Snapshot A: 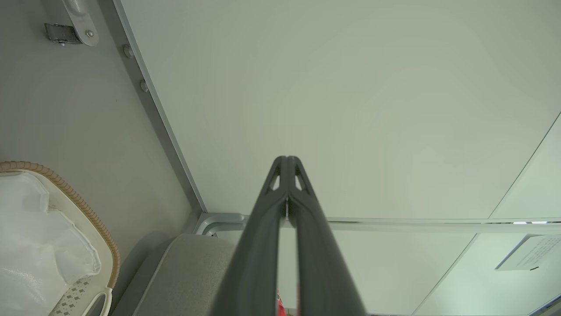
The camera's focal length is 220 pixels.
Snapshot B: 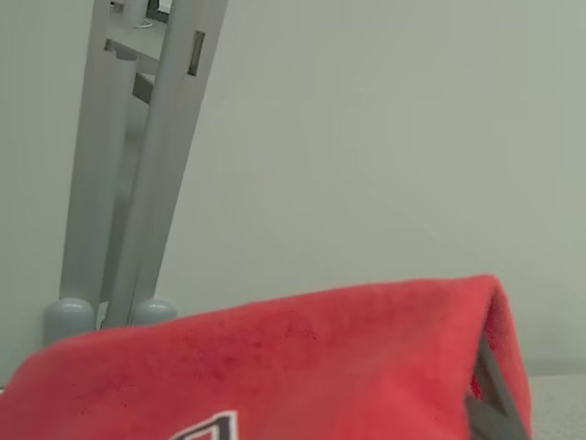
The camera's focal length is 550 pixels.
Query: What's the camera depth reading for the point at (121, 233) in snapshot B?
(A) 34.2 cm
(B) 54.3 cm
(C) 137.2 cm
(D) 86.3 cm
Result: (B)
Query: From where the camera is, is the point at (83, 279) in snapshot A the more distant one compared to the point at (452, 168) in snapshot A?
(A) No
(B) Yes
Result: (A)
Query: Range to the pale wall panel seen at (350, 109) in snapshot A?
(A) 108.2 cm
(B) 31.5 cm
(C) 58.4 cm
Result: (C)
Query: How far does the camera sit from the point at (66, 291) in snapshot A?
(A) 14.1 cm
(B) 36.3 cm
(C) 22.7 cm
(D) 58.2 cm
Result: (B)
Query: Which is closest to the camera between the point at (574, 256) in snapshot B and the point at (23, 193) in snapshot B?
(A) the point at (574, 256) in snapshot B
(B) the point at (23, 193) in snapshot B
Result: (B)
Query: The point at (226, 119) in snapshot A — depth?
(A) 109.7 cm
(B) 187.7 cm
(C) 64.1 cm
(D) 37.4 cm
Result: (C)
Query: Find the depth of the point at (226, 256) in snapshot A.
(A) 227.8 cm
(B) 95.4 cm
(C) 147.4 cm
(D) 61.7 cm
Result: (D)
